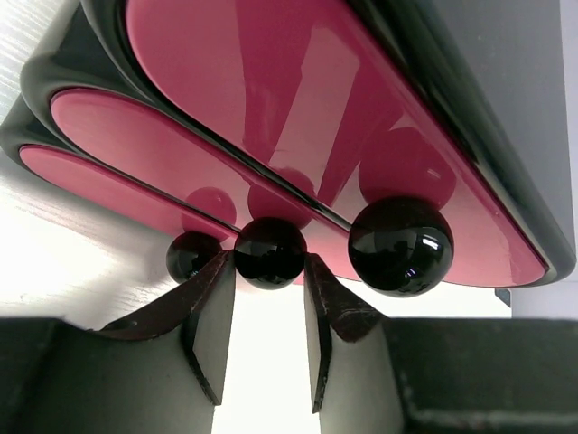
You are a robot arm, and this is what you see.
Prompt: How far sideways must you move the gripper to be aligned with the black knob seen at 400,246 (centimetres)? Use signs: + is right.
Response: 3.8

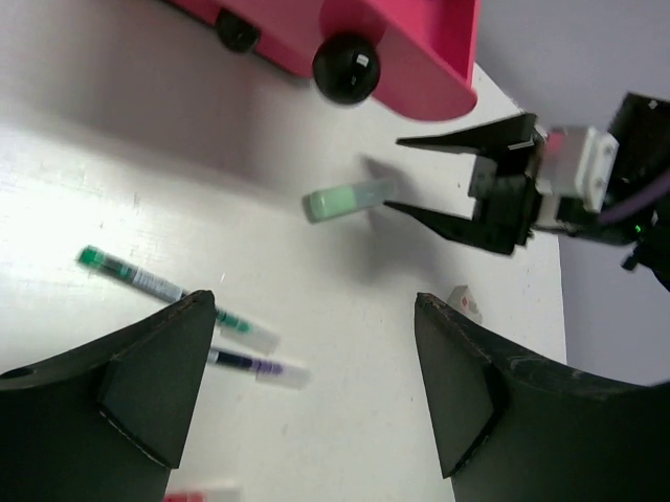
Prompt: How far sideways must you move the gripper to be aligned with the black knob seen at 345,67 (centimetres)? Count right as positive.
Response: 1.3

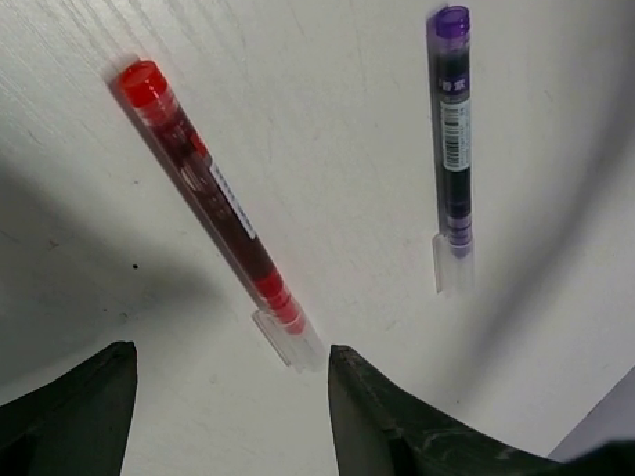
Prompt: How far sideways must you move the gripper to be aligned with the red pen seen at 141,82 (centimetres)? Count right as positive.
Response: -1.7

